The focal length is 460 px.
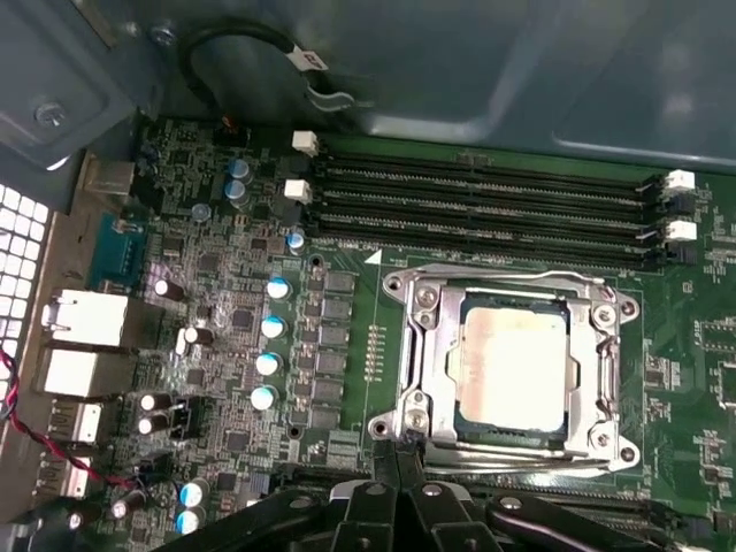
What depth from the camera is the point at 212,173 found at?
0.19m

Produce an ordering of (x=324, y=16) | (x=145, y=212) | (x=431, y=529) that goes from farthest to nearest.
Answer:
(x=145, y=212)
(x=324, y=16)
(x=431, y=529)

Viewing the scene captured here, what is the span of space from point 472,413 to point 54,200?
0.535ft

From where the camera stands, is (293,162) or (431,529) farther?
(293,162)

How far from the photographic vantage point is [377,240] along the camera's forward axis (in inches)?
7.34

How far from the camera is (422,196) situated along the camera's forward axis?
0.617ft

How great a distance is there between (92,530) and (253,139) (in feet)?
0.54

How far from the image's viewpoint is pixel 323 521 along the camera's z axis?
0.340 ft

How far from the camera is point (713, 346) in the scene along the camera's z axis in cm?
18.2

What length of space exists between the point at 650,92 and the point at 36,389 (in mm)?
228

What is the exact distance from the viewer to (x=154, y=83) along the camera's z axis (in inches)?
5.95

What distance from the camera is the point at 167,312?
181 mm

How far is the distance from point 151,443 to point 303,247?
9.4 centimetres

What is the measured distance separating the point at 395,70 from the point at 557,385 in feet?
0.42

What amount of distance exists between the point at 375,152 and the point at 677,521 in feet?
0.58

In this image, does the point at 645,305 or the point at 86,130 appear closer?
the point at 86,130

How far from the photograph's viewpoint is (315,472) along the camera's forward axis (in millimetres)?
166

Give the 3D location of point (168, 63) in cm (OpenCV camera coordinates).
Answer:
(-6.8, -7.5, 15.4)

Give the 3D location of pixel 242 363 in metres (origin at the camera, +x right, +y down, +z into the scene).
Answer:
(-0.049, 0.032, 0.178)

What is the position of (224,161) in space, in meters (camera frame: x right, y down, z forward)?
(-0.060, -0.052, 0.194)

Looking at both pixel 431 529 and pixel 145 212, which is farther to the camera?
pixel 145 212

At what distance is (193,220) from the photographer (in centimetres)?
18.8

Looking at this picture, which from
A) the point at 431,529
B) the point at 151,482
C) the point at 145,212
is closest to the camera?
the point at 431,529
